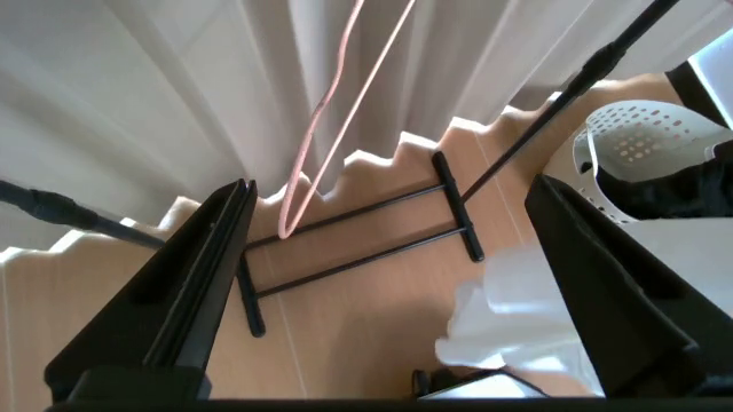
Q: Depth estimate for the spot at <482, 94>, please.
A: approximately 1.19 m
Q: how far is it the spot at <472, 172> to the spot at <700, 109>
A: approximately 0.90 m
Q: Give the depth of the spot at <320, 288> relative to the camera.
A: approximately 1.22 m
